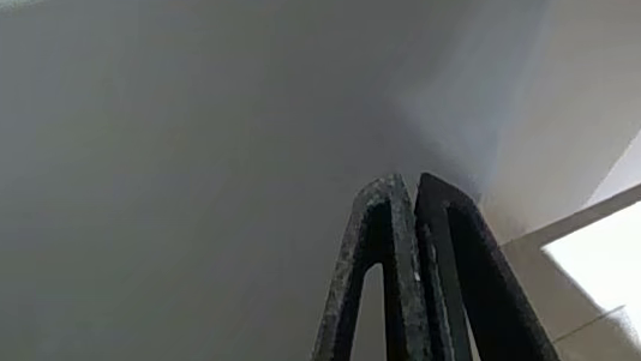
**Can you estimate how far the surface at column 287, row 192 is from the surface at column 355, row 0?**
20.7cm

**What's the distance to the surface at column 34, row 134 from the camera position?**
56.5cm

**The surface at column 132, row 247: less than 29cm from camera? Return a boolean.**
false

